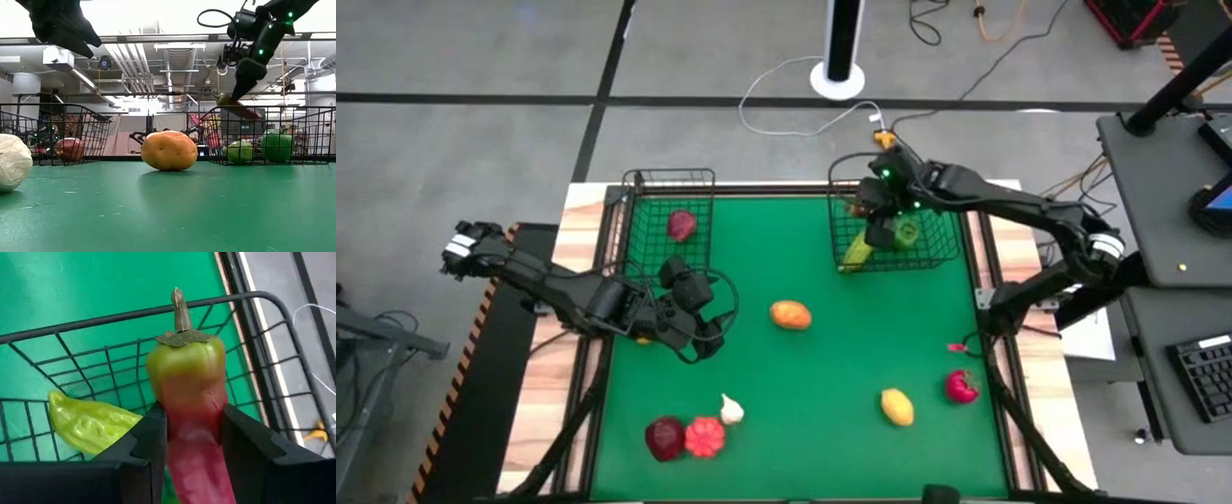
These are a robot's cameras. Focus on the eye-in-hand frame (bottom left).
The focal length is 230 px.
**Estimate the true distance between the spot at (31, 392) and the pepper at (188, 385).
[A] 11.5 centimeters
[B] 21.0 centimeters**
[B]

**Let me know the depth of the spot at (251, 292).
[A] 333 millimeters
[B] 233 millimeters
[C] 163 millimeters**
[C]

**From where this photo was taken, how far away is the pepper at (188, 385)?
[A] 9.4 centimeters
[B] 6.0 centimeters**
[A]

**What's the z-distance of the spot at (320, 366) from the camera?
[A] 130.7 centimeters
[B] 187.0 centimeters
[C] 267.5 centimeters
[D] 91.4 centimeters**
[A]

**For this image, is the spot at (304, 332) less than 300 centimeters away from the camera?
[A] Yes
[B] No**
[A]

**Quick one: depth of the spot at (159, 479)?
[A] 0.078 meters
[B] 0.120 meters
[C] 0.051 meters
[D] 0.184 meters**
[A]

